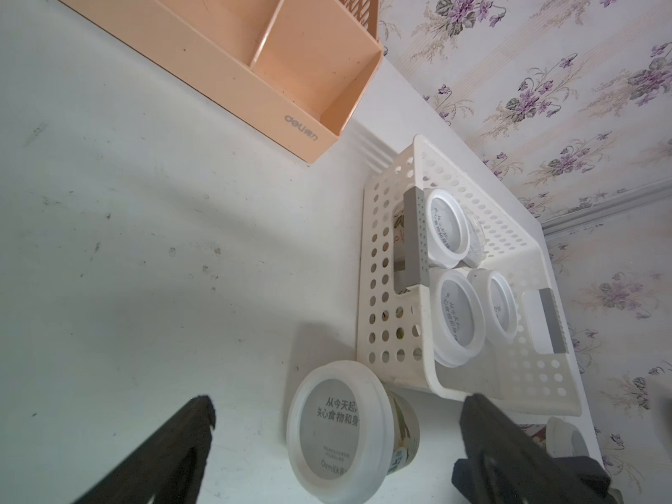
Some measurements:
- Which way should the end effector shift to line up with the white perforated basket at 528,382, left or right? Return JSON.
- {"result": "right"}
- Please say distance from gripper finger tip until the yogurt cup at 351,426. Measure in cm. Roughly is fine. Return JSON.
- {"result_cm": 7}
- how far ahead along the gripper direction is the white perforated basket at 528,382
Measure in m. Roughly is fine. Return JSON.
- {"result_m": 0.19}
